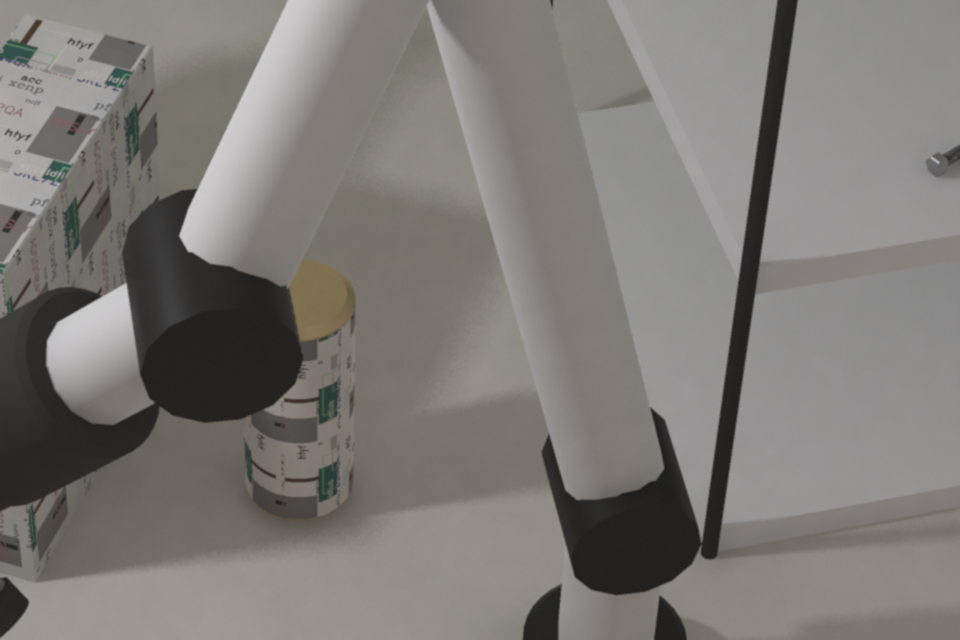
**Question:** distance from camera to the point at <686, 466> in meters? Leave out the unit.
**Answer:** 1.48

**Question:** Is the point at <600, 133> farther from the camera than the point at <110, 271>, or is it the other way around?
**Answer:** point at <600, 133>

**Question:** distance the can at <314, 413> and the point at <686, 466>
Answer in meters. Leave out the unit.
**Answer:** 0.20

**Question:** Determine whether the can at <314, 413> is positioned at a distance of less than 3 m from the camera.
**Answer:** Yes.

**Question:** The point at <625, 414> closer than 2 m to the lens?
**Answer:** Yes.

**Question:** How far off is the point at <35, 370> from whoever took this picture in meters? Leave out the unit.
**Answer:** 1.11

